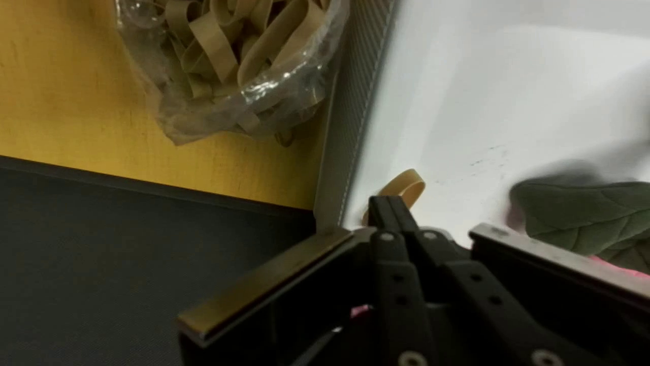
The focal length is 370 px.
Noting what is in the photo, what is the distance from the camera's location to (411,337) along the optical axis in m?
0.073

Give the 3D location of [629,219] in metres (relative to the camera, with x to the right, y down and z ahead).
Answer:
(0.170, 0.020, 0.209)

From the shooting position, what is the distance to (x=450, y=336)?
8.4 centimetres

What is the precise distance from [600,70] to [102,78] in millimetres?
422

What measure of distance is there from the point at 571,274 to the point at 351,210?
0.581 ft

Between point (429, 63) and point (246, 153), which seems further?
point (246, 153)

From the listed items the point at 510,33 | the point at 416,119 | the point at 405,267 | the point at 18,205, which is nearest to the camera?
the point at 405,267

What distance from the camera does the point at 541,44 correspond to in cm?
19.3

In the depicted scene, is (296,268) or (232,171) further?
(232,171)

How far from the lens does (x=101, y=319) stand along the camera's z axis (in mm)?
381

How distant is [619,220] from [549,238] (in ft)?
0.132

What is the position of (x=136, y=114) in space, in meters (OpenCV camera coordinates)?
(-0.208, -0.077, 0.410)

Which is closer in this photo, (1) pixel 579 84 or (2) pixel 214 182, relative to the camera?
(1) pixel 579 84

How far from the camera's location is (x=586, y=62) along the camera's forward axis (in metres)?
0.199

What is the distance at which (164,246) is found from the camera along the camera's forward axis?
0.445 metres

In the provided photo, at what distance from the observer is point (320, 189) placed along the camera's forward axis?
42.3cm

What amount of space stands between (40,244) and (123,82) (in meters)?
0.205

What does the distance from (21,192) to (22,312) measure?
15.6 centimetres

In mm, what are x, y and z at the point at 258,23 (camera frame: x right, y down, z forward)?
(-33, -80, 184)

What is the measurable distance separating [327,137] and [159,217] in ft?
0.787

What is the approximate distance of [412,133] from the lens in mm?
228

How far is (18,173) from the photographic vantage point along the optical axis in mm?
461

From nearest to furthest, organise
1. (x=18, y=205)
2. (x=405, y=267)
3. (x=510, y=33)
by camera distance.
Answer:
(x=405, y=267), (x=510, y=33), (x=18, y=205)
